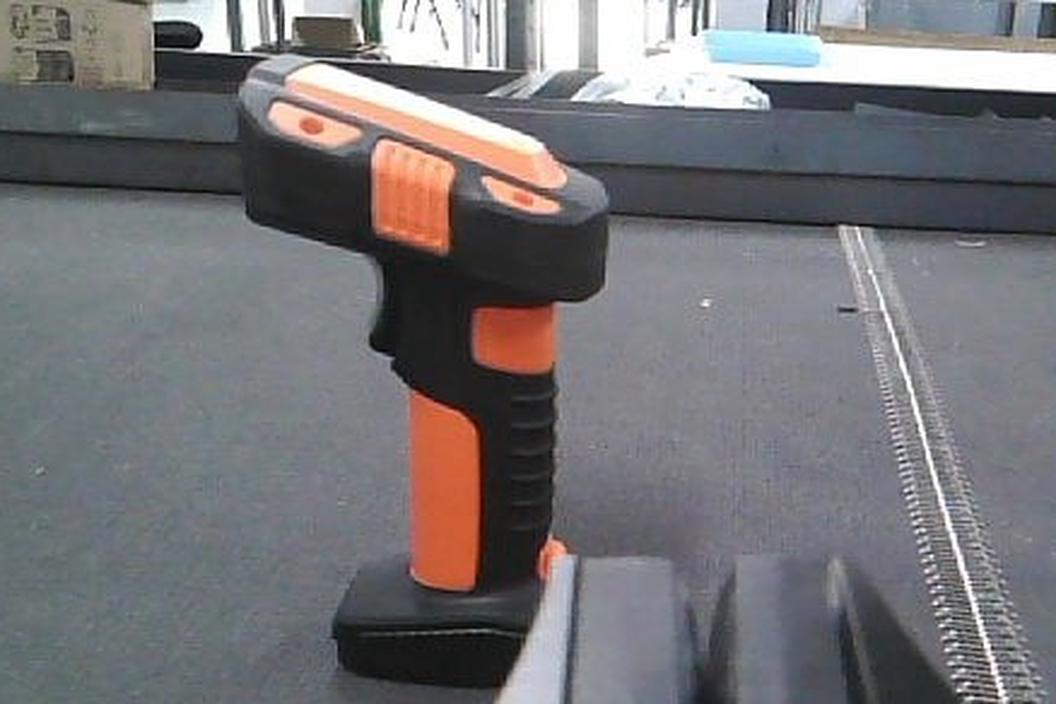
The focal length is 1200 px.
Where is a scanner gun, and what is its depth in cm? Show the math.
Pixel: (478, 384)
Endpoints: (423, 97), (423, 678)
Apparent size = 678 − 97 = 581 px
Real size ≈ 17.7 cm
Distance from the camera = focal length × real size / apparent size = 1200 × 17.7 / 581 = 36.6 cm
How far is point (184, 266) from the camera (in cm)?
76.7
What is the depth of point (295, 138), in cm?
30.9
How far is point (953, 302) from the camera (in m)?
0.757
